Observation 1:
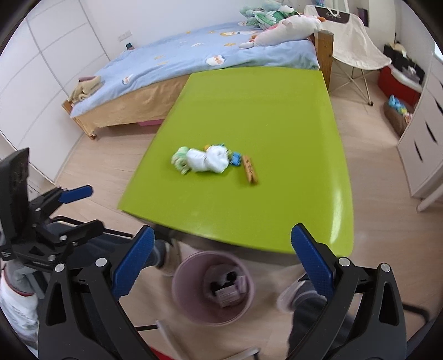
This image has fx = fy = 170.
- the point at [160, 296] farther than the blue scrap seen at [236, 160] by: 23.3 cm
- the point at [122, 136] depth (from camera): 120.7 cm
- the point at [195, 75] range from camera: 57.5 cm
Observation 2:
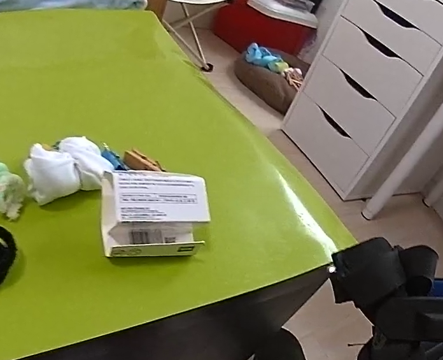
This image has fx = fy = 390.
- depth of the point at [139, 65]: 50.7 cm
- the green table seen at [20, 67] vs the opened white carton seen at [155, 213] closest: the opened white carton
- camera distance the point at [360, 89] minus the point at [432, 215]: -31.4 cm
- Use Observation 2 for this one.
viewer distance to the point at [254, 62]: 155.3 cm
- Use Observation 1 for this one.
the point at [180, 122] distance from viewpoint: 42.5 cm
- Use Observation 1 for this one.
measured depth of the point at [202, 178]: 31.3 cm
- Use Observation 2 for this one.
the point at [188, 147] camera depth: 39.3 cm
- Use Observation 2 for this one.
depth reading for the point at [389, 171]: 117.6 cm
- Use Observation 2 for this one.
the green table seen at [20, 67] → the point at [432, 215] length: 148.4 cm
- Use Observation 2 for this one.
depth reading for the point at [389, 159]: 111.8 cm
